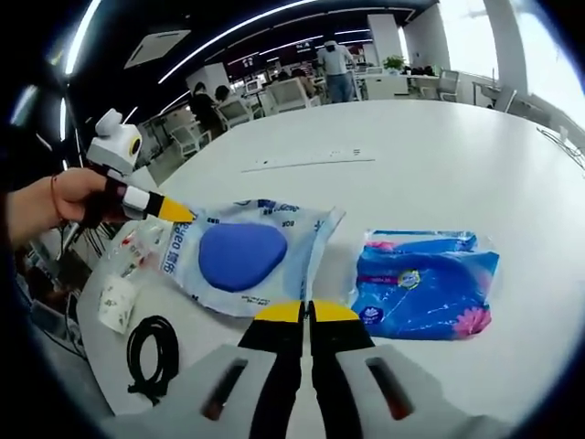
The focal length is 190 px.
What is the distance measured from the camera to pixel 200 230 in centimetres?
21.3

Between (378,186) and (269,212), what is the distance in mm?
156

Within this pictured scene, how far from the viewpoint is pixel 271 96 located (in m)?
2.186

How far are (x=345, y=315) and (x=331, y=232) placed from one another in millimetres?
82

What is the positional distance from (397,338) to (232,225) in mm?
196

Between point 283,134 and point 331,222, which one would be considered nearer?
point 331,222

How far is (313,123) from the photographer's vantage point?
57.9cm

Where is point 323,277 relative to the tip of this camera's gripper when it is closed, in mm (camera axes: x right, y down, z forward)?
(9, 5, 47)

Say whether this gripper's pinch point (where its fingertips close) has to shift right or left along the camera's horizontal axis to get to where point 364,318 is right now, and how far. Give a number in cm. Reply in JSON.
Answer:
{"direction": "right", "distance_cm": 3.5}

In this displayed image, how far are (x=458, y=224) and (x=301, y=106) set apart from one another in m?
2.389

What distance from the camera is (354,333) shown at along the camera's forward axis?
0.069 metres

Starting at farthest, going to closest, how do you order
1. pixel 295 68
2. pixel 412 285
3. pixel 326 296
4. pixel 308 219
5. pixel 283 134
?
pixel 295 68 > pixel 283 134 > pixel 308 219 > pixel 326 296 > pixel 412 285

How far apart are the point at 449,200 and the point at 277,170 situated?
0.303 m

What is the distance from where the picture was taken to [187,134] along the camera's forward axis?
8.351ft

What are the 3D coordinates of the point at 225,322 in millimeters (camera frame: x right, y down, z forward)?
(-76, 108, 159)

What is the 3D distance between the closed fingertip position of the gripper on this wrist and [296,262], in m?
0.037

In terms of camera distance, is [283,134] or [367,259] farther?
[283,134]

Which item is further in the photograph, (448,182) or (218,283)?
(448,182)

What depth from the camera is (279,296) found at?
5.62 inches

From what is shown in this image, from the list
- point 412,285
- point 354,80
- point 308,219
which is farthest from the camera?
point 354,80

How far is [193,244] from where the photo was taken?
0.668 ft

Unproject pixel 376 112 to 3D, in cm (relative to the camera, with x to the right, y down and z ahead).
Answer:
(24.2, -32.9, 53.7)

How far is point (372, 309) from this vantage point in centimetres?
12.7

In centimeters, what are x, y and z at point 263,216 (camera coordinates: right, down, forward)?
(-4.1, 0.3, 20.5)

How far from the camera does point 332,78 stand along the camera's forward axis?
204.8cm

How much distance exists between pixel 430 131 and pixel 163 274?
61.6 centimetres

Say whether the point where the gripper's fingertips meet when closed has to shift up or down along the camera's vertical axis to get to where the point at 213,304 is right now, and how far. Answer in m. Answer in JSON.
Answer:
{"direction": "down", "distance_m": 0.034}
